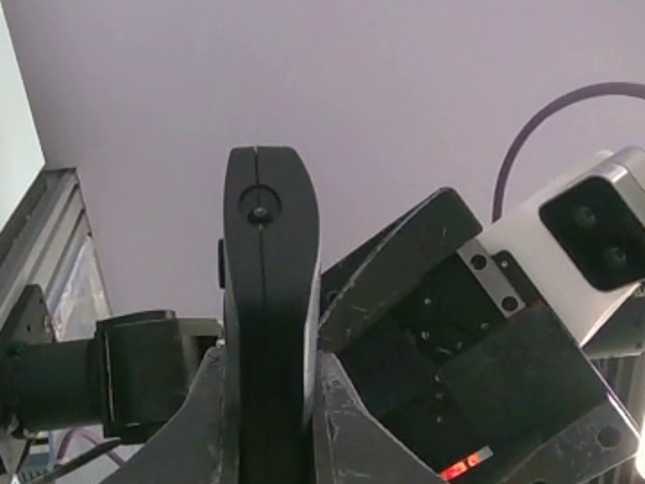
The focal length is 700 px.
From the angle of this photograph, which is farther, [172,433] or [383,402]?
[383,402]

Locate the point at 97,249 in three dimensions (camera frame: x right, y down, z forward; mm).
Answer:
(-259, 8, 789)

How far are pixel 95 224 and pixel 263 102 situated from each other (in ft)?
0.771

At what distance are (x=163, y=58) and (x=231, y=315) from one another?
2.094ft

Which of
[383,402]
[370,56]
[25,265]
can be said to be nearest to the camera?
[383,402]

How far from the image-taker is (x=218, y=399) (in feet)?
0.359

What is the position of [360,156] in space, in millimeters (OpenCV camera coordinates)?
(40, -93, 765)

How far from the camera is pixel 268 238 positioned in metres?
0.096

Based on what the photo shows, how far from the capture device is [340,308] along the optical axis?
0.241 meters

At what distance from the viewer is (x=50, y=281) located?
618 millimetres

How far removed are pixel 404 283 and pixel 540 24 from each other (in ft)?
1.803

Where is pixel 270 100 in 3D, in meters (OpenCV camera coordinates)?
(-0.054, -0.145, 0.722)

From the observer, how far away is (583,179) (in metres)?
0.252

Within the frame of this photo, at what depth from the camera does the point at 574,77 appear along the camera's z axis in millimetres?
745

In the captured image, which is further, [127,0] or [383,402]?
[127,0]

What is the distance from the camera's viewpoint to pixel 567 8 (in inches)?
27.79

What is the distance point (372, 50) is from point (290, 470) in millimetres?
649

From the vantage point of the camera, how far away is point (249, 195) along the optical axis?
0.099m

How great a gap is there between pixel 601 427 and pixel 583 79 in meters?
0.573

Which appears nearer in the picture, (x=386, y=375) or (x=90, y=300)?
(x=386, y=375)

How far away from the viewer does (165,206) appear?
0.772 meters

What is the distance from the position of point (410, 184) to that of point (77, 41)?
14.92 inches

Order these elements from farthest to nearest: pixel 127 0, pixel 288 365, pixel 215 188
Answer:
pixel 215 188 → pixel 127 0 → pixel 288 365
